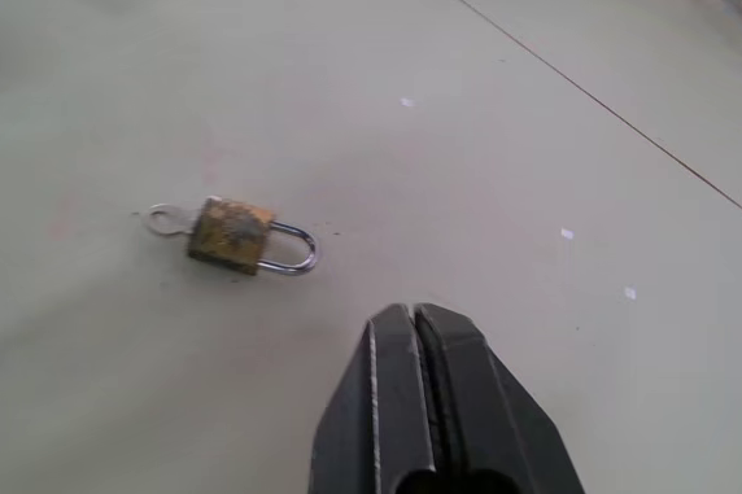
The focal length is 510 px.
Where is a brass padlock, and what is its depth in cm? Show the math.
Position in the image: (230, 231)
Opposite edges: (149, 210), (317, 259)
Span in the image = √((317 - 149)² + (259 - 210)²) = 175 px
Real span ≈ 5.1 cm
Depth = focal length · real span / span in the image = 510 · 5.1 / 175 = 14.9 cm
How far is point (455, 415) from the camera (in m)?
0.06
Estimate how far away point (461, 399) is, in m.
0.07
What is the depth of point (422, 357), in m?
0.07
